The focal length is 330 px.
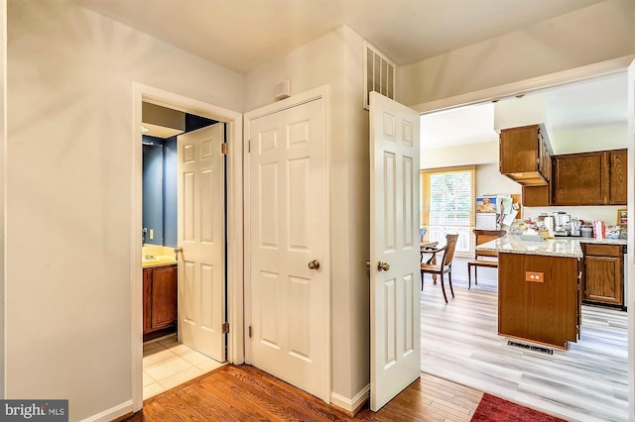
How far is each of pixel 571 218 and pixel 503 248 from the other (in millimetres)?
2878

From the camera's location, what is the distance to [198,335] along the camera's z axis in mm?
3039

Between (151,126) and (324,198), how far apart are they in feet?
6.64

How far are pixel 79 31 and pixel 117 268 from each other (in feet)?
4.70

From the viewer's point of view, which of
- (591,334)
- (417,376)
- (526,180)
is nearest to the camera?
(417,376)

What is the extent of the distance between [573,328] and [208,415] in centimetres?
319

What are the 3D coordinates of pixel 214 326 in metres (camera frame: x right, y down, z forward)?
(-0.91, 1.02, 2.88)

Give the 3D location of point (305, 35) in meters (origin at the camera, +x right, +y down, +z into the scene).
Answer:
(-0.08, -1.20, 2.22)

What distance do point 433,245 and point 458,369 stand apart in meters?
3.19

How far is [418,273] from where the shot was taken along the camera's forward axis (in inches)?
101

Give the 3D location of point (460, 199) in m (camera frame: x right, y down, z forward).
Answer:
(2.87, -0.23, 6.51)

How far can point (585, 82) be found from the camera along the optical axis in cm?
200

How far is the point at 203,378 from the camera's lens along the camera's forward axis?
8.38ft

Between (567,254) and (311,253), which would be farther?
(567,254)

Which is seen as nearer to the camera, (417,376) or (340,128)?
(340,128)

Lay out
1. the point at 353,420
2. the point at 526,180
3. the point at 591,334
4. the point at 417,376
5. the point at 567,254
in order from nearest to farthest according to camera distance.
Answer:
the point at 353,420
the point at 417,376
the point at 567,254
the point at 591,334
the point at 526,180

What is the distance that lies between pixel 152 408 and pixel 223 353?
73 centimetres

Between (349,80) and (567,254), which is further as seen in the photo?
(567,254)

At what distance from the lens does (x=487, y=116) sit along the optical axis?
4.45m

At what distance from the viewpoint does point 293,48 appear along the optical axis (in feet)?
7.85

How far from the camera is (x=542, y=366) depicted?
279 cm

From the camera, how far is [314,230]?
7.52 ft

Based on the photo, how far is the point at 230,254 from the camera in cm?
277
